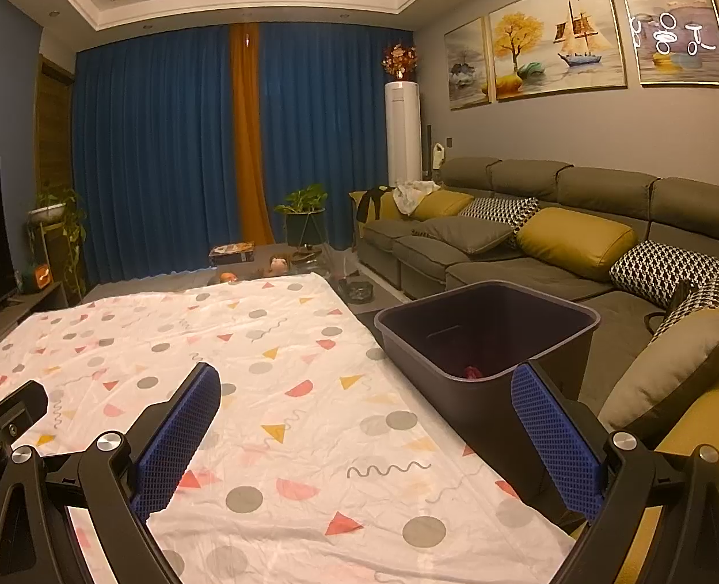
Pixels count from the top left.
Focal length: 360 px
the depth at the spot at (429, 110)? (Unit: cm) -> 327.1 cm.
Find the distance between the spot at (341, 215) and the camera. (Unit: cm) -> 351.6 cm.
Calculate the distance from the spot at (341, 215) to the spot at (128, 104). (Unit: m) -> 2.464 m.
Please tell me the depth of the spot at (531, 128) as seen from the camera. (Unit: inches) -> 82.4 in.
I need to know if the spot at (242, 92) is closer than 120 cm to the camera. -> No.
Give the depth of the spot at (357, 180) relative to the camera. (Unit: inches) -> 136.7 in.
